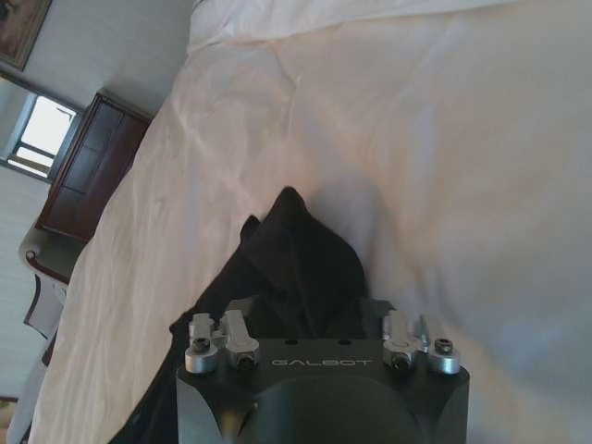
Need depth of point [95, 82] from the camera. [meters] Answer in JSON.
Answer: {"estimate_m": 2.90}
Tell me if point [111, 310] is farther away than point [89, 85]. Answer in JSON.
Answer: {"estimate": false}
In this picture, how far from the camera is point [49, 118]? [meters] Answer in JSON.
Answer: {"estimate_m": 2.86}
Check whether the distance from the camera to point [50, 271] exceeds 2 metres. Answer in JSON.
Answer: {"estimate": true}
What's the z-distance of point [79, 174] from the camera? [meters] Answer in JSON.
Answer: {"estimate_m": 2.71}
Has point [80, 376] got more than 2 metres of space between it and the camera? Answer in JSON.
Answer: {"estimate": false}
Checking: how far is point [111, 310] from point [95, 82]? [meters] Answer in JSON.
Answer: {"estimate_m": 2.83}
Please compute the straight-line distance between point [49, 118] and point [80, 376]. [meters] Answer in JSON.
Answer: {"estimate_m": 2.84}
